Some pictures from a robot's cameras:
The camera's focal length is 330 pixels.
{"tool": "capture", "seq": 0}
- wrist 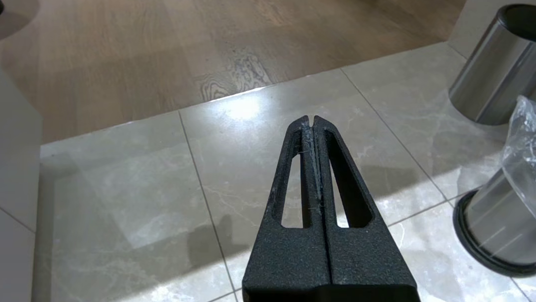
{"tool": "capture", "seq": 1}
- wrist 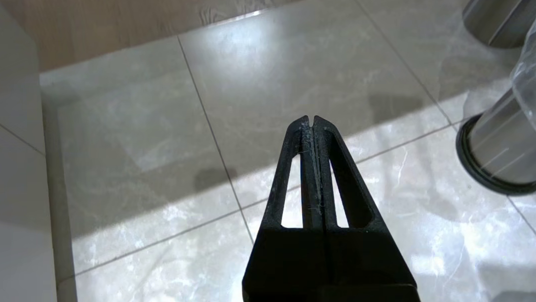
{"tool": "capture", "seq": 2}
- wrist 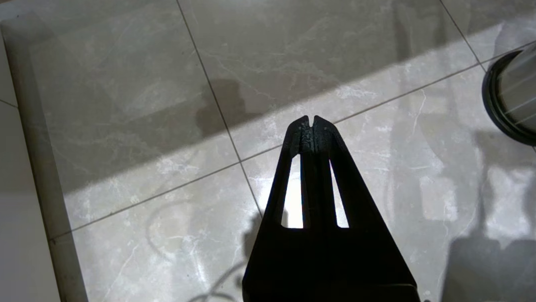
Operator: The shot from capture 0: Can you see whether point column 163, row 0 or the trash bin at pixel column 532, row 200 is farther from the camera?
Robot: point column 163, row 0
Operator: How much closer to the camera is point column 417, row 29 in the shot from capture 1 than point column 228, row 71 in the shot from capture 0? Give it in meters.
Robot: 0.21
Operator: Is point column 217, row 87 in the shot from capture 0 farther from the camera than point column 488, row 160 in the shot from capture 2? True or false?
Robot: True.
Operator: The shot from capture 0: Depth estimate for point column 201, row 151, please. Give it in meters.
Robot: 1.00
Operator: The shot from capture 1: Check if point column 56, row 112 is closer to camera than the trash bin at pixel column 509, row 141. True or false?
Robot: False.
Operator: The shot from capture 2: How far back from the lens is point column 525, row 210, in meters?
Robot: 0.66
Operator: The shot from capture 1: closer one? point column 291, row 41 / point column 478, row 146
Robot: point column 478, row 146
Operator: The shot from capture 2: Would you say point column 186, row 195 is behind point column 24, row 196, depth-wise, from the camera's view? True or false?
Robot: True.
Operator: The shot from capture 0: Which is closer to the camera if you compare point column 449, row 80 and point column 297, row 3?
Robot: point column 449, row 80
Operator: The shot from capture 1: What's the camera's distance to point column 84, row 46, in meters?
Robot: 1.05
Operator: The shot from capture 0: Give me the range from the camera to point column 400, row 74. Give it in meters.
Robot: 1.24
